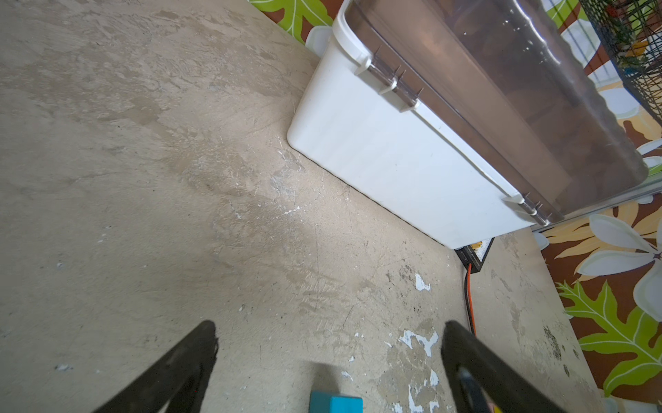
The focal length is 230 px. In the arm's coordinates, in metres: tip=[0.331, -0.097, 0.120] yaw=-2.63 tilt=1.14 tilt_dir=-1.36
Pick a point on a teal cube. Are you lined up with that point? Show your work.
Teal cube: at (325, 399)
Spot straight below the gripper: (244, 353)
Gap right in the picture ≈ 0.060 m
Gap up in the picture ≈ -0.027 m
Picture right, in the arm's axes = (cos(yaw), sin(yaw)) = (cos(-2.63), sin(-2.63)) = (-0.872, -0.490)
Picture up, in the arm's axes = (-sin(yaw), cos(yaw)) = (0.490, -0.872)
Move = gap right × picture right + gap up × picture up = 0.060 × (-0.872, -0.490) + (-0.027) × (0.490, -0.872) = (-0.066, -0.006) m
New position = tip + move = (0.331, -0.097) + (-0.066, -0.006) = (0.265, -0.103) m
Length of the move = √((-0.066)² + (-0.006)²) = 0.066 m
Lined up (within 0.02 m)? 0.066 ≥ 0.02, so no
